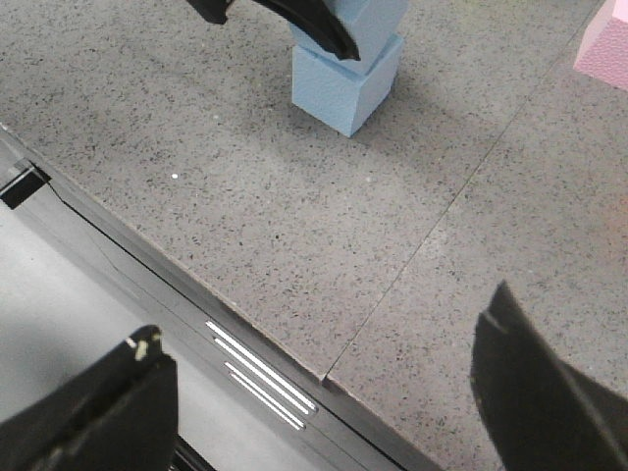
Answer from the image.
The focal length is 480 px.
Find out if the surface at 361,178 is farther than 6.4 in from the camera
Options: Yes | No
Yes

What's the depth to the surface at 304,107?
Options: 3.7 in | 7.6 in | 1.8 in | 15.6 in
15.6 in

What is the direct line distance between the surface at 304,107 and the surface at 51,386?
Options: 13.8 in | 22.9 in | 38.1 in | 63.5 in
38.1 in

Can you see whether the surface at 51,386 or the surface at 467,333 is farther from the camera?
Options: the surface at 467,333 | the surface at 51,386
the surface at 51,386

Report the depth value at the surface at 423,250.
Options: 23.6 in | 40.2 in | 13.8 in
13.8 in

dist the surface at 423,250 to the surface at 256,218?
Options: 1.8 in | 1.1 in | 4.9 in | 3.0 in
4.9 in

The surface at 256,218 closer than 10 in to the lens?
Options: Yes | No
No

